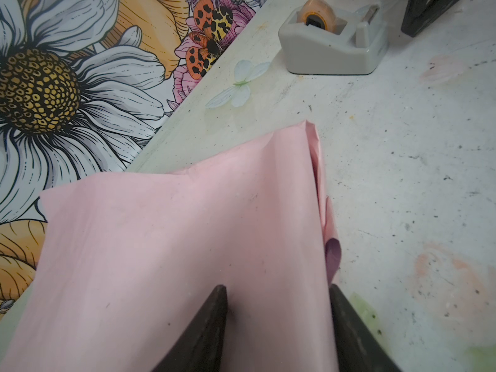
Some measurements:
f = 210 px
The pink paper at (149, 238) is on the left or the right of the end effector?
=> left
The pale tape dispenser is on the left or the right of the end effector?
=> right
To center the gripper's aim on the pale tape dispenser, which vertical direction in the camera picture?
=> up
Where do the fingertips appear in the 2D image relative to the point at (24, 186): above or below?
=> below
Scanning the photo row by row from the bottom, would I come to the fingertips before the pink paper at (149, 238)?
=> yes
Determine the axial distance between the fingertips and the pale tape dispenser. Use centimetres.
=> approx. 19.8 cm
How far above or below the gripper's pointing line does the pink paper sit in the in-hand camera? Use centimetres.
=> 0.7 cm up
